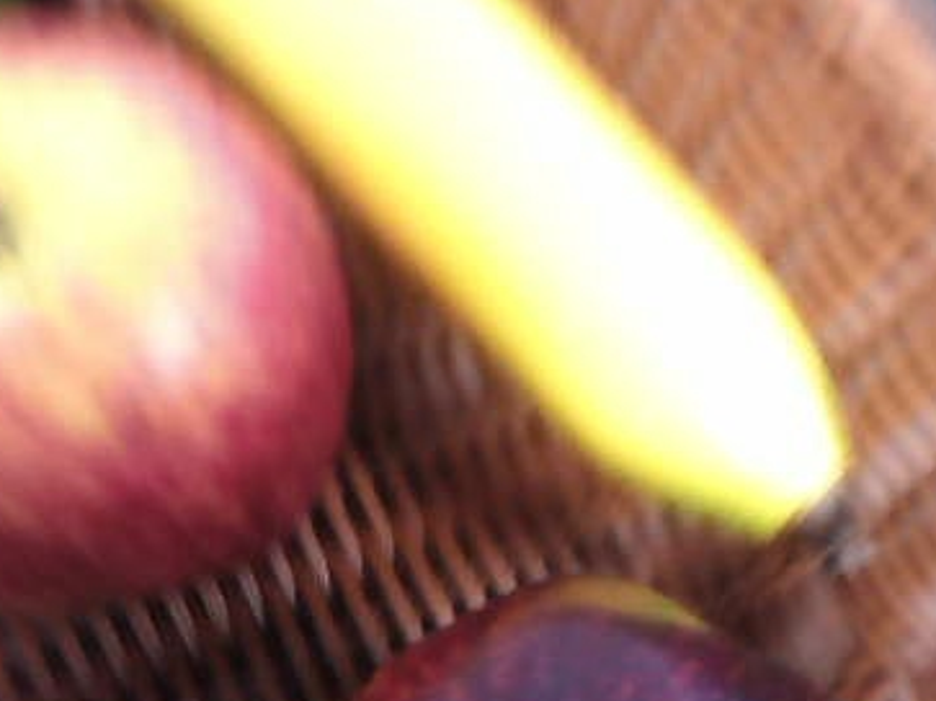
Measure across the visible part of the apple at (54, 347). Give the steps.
Physical size ≈ 6.9 cm
Endpoints: (49, 610), (61, 20)
Apparent size = √((61 - 49)² + (610 - 20)²) = 590 px
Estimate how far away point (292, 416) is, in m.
0.139
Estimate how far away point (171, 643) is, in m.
0.176
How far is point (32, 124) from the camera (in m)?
0.125
